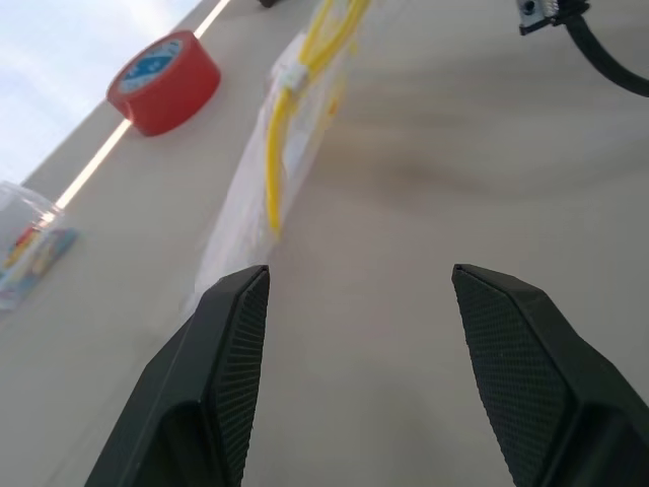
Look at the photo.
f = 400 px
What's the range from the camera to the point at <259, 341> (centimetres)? 8.4 centimetres
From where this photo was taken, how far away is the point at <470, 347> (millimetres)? 96 millimetres
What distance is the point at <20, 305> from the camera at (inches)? 12.7 inches
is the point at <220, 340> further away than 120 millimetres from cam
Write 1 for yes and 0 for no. 0
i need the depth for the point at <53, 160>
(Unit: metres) 0.492 metres
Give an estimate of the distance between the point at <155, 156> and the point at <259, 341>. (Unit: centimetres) 34.2 centimetres
